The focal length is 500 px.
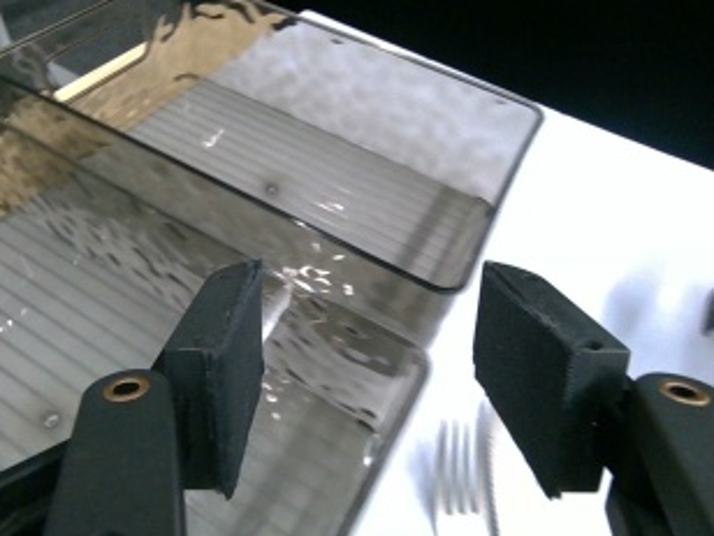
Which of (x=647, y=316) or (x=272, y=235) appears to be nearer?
(x=272, y=235)

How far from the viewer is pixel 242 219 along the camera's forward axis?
0.22m

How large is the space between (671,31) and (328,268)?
513 millimetres

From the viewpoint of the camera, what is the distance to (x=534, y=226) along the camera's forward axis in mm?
334

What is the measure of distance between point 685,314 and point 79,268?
1.137 feet

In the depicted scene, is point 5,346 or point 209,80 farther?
point 209,80

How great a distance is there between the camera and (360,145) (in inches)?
14.05

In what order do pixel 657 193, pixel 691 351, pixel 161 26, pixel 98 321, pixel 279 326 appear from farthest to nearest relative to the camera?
pixel 657 193 → pixel 161 26 → pixel 691 351 → pixel 98 321 → pixel 279 326

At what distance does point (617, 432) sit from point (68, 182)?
23.4 cm

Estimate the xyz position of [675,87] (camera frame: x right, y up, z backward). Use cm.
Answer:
(33.8, 19.3, -55.3)

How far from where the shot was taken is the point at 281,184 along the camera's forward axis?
32.4 cm

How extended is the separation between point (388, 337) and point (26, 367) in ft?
0.56

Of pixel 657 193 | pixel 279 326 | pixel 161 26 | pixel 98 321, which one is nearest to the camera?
pixel 279 326

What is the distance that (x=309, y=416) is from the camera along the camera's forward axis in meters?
0.23

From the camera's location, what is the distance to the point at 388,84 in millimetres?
318

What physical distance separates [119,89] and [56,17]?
5.452 ft

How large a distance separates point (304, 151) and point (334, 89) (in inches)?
1.80

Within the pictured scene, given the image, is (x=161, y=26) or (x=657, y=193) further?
(x=657, y=193)

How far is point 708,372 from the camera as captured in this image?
28.6 centimetres

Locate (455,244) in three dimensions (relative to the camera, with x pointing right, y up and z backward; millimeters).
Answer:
(60, 14, -315)

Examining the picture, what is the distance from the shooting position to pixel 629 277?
32.0 centimetres

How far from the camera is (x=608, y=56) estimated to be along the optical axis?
0.56 m

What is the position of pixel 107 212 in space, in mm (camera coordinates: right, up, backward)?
(-113, 25, -222)
